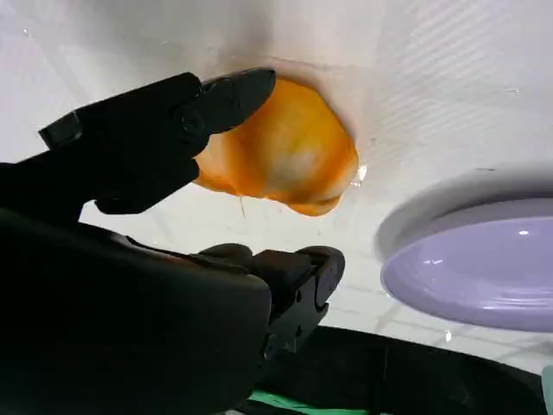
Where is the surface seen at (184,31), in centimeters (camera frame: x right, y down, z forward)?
(-4.3, -8.4, 15.7)

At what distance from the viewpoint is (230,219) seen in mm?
296

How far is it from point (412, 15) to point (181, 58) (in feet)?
0.355

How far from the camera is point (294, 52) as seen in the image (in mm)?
154

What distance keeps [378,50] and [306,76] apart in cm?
3.5

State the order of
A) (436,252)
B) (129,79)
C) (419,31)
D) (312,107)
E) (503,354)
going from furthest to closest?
(503,354)
(436,252)
(129,79)
(312,107)
(419,31)

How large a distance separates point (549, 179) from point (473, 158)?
0.043 m

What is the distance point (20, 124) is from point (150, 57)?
14.5 cm

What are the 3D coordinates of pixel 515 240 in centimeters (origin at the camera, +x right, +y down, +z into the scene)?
(16.4, 2.1, 23.1)

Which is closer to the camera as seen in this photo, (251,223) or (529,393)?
(251,223)

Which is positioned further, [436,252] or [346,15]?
[436,252]

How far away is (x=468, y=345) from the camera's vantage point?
1.417ft

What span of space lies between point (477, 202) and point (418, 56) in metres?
0.111

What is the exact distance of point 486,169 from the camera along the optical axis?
0.187 meters

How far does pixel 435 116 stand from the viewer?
0.165 m

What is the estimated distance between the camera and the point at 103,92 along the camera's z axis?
20.1cm

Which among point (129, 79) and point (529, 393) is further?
point (529, 393)

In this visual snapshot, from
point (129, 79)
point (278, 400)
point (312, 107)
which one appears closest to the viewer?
point (312, 107)

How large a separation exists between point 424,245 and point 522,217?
0.267 ft

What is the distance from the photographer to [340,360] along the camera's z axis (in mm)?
743

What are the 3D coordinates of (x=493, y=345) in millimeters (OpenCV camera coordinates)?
(268, 167, 415)

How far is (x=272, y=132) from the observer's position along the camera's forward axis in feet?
0.511

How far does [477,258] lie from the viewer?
260 mm
